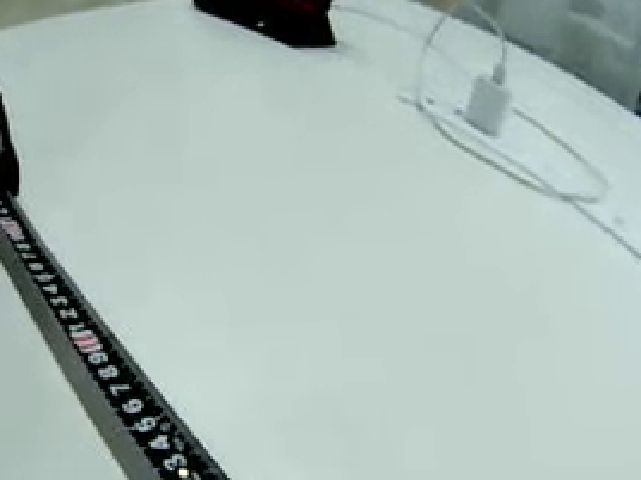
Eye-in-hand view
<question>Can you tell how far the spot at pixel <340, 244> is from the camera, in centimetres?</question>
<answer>30.8 centimetres.</answer>
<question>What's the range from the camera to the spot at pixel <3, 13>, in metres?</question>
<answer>2.461 metres.</answer>
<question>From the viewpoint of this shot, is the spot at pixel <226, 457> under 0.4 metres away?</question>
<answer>Yep.</answer>
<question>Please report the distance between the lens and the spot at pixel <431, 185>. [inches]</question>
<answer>15.4 inches.</answer>
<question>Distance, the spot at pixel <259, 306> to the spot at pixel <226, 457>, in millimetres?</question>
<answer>85 millimetres.</answer>
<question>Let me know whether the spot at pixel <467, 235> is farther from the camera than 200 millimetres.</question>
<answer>Yep.</answer>
